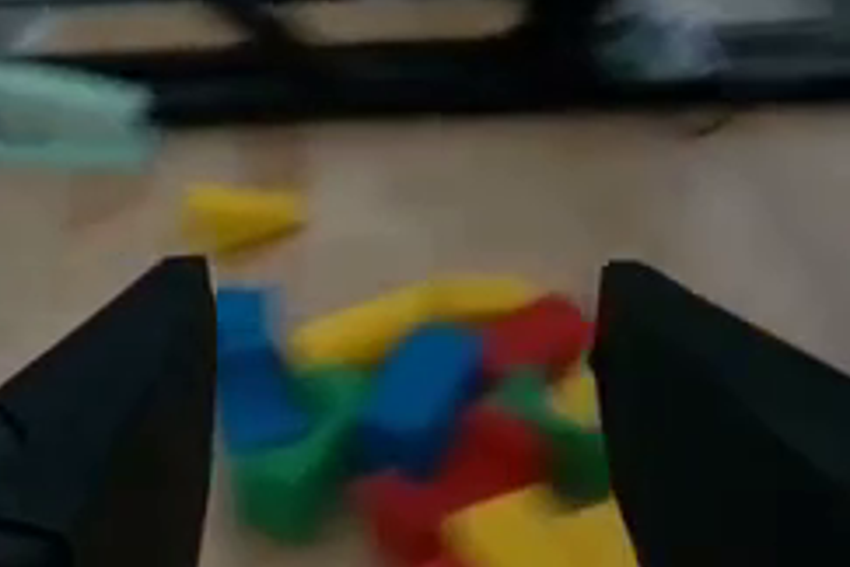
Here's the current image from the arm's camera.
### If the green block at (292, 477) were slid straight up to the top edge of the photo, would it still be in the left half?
yes

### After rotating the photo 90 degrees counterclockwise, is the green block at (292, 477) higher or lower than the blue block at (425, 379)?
lower

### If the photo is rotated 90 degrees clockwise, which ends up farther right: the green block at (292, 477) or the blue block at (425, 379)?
the blue block

